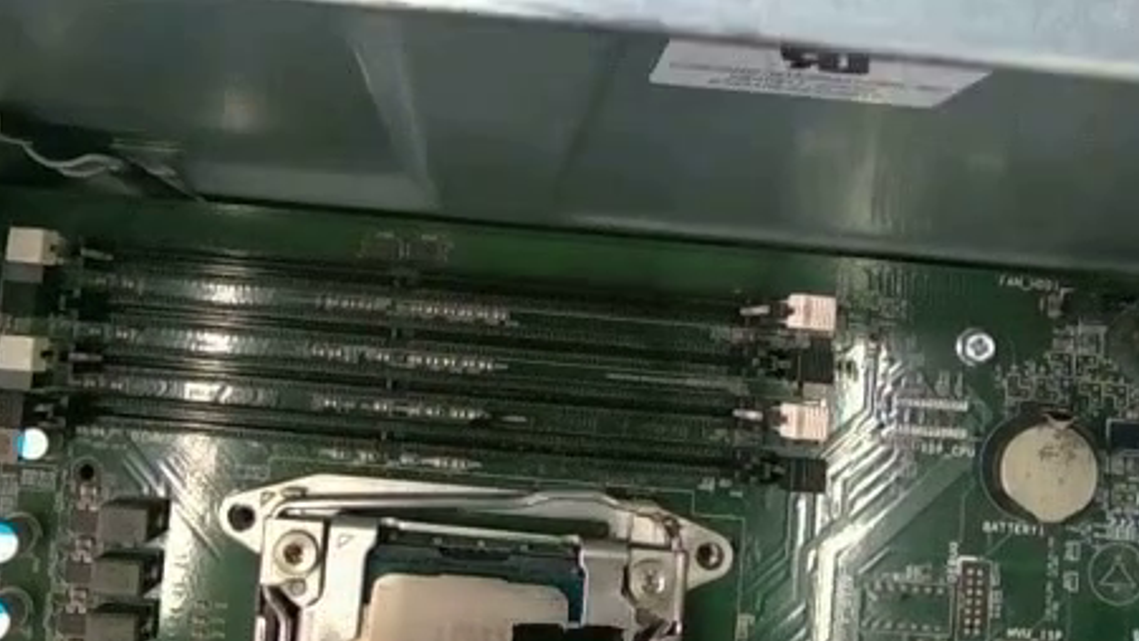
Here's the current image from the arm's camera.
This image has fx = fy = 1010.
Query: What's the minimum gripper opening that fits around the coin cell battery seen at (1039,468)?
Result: The coin cell battery seen at (1039,468) is roughly 0.9 inches across.
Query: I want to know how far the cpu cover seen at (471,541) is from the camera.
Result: From the lens, the cpu cover seen at (471,541) is about 7.8 inches away.
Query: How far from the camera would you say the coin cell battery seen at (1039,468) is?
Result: From the lens, the coin cell battery seen at (1039,468) is about 7.8 inches away.
